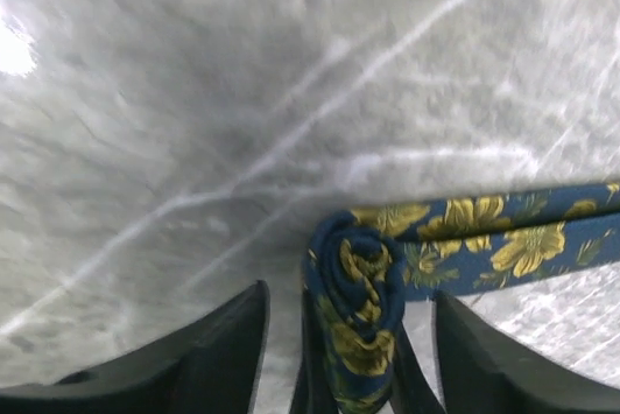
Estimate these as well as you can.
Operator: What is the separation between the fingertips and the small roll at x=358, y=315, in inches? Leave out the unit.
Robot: 0.3
